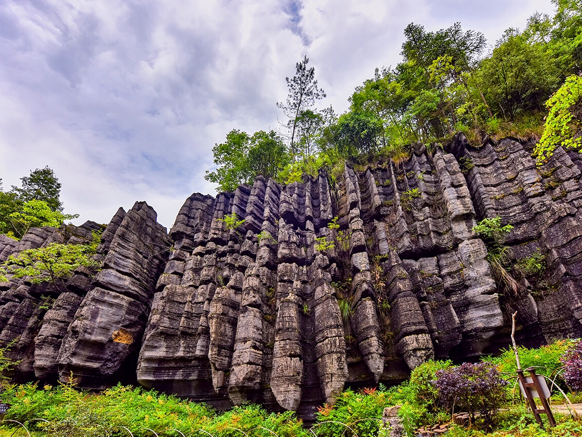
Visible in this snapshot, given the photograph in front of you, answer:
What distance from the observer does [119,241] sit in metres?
14.3

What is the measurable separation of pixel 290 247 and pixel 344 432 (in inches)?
331

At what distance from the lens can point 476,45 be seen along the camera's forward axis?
1788 cm

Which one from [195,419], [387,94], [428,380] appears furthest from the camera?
[387,94]

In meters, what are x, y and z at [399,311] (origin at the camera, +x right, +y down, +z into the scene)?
(4.11, 3.51, 9.89)

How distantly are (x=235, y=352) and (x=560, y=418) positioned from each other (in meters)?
9.02

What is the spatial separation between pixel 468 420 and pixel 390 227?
29.5 ft

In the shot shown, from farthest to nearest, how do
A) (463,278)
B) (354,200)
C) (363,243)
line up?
(354,200) > (363,243) > (463,278)

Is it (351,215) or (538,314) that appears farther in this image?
(351,215)

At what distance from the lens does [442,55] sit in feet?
60.1

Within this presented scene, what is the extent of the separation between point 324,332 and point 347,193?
339 inches

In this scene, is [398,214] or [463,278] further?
[398,214]

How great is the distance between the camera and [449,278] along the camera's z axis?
35.4 feet

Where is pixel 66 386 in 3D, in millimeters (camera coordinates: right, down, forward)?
(-8251, 6174, 9507)

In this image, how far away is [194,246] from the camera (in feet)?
53.3

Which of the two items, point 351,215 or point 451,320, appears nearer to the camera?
point 451,320

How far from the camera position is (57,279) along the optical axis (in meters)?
14.4

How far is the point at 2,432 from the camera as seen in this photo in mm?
8431

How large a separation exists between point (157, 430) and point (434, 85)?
23266mm

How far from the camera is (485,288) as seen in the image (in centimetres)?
972

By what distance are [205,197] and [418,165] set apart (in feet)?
48.0

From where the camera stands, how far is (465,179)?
13.0 metres

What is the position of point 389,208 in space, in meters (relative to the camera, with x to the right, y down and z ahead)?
(5.41, -0.55, 14.34)
